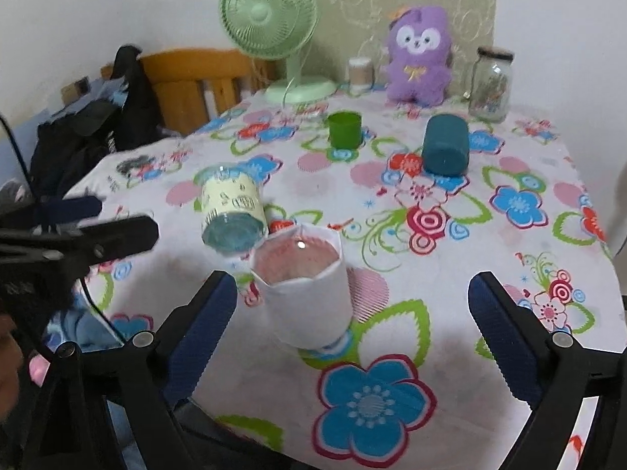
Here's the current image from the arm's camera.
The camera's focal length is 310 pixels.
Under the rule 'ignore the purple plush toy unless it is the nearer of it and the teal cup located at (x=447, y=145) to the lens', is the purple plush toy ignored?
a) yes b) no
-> a
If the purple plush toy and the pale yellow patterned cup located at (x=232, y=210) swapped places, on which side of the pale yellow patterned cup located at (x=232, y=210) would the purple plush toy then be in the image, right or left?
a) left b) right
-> a
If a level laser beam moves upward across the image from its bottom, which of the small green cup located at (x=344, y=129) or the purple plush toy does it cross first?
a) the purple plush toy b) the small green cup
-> b
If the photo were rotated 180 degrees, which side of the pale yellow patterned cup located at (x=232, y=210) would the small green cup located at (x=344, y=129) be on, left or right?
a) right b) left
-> b
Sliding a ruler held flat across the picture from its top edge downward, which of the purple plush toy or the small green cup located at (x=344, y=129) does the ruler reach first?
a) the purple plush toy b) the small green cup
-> a
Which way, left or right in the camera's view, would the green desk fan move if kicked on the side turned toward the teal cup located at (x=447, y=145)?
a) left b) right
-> a
